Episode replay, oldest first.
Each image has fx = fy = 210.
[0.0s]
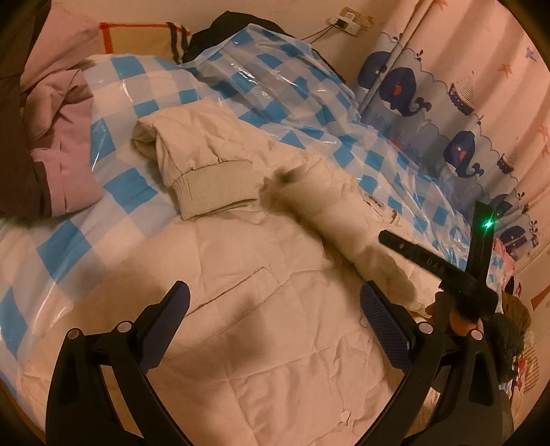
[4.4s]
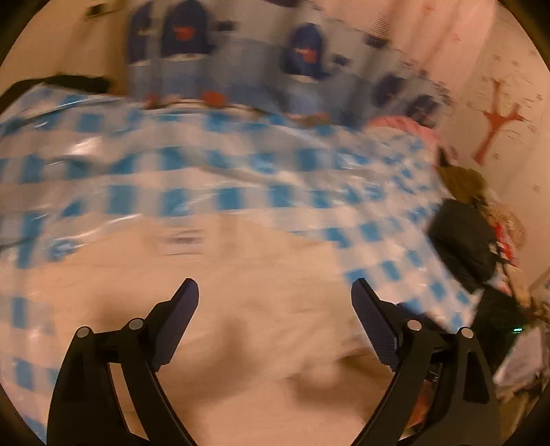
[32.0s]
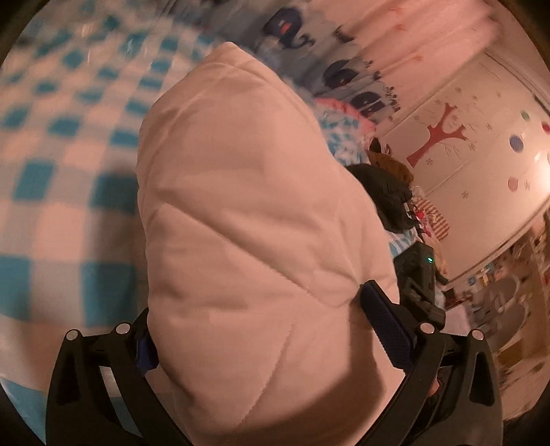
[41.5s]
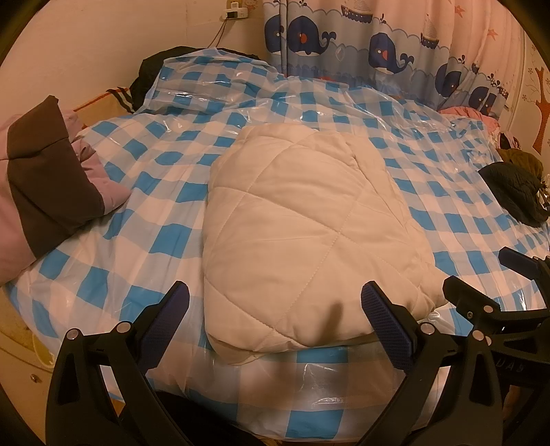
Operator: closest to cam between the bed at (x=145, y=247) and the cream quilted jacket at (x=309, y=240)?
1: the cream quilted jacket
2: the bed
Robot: 1
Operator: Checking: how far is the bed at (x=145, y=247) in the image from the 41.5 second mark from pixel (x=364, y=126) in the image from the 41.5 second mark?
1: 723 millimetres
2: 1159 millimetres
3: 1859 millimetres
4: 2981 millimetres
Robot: 1
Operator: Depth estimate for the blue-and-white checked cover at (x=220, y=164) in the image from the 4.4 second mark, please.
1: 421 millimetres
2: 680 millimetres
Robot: 1
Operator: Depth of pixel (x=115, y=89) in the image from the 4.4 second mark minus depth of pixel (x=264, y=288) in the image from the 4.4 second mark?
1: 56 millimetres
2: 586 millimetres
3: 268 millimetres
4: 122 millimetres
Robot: 4
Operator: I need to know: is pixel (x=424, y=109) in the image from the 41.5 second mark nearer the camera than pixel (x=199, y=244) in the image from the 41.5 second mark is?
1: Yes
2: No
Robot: 2
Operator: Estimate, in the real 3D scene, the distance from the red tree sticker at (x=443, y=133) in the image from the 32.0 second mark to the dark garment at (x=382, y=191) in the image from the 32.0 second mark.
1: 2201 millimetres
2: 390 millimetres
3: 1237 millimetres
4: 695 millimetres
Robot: 3
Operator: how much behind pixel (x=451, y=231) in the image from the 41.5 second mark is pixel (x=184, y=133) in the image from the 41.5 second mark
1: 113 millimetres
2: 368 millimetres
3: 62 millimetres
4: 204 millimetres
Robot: 4
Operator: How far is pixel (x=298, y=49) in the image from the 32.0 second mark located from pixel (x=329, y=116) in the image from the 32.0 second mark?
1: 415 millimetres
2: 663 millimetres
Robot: 1
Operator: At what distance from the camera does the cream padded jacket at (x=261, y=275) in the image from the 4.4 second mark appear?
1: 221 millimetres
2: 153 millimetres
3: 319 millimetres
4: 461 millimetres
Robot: 3
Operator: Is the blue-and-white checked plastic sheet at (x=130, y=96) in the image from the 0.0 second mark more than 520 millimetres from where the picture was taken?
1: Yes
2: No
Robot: 2
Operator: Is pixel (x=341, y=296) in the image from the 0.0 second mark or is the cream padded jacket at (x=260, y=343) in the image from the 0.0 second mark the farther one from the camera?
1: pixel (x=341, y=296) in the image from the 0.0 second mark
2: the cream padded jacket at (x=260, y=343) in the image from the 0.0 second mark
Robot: 1
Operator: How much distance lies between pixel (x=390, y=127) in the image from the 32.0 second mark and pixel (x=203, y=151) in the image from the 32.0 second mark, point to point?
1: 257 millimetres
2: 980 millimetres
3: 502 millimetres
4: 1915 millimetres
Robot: 4
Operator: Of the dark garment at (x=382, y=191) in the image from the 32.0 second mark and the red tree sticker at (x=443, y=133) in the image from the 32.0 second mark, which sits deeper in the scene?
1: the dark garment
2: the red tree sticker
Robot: 2
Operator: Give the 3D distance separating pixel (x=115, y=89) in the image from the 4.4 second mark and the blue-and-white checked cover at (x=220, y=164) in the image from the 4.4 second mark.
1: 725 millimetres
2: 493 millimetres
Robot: 2
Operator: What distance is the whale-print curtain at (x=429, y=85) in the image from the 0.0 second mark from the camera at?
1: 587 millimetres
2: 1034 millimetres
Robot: 1
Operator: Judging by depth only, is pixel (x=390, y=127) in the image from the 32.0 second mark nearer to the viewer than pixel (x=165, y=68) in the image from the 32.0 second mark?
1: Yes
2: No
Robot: 2
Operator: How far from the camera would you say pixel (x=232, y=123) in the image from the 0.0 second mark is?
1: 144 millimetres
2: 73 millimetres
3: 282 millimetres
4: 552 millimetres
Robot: 3
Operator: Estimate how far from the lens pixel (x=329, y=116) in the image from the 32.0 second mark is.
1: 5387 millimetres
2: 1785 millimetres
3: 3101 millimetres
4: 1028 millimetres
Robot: 4
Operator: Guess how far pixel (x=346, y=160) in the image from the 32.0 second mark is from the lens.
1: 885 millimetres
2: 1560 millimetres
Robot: 1
